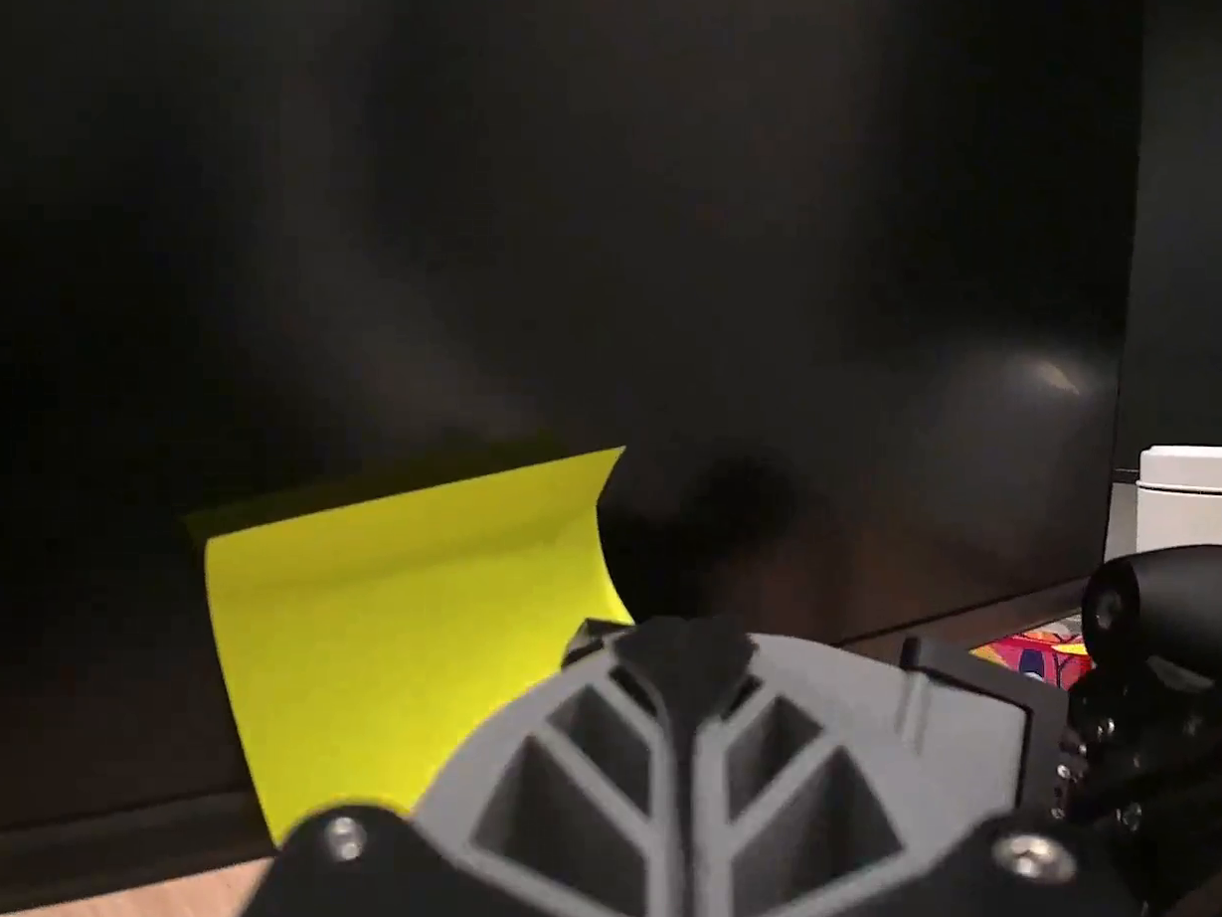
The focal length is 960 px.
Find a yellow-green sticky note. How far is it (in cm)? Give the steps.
Location: (382, 624)
Endpoints: (228, 691), (620, 600)
Size in the image = √((620 − 228)² + (691 − 600)²) = 402 px
Real size ≈ 7.8 cm
Distance from the camera = focal length × real size ÷ size in the image = 960 × 7.8 ÷ 402 = 18.6 cm
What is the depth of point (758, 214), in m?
0.223
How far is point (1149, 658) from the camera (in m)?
0.196
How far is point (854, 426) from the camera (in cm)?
25.2
